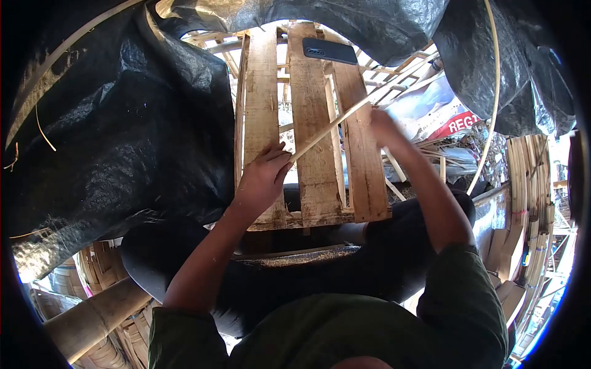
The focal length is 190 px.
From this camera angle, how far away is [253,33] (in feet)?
1.414

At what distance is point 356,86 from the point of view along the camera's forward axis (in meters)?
0.440

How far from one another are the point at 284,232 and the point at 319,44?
2.235ft

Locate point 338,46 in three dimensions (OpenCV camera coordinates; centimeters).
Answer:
(13.2, -38.7, 43.9)

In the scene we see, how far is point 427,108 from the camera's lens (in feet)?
1.933

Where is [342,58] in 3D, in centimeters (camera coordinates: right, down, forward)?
(13.5, -33.8, 43.4)

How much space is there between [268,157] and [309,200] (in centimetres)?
12.1

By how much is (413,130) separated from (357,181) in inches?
23.47

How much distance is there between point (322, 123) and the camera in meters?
0.415

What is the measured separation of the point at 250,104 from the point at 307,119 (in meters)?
0.134

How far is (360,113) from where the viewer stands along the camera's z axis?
42.8cm

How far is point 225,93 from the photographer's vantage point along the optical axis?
0.497 meters

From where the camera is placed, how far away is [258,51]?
421mm

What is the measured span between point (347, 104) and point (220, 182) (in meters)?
0.547

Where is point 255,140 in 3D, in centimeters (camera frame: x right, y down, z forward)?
(-8.1, -8.3, 39.0)

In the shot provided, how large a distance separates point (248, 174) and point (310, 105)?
0.737 ft

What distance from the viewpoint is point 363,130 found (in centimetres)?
42.0

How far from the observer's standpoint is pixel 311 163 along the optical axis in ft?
1.319
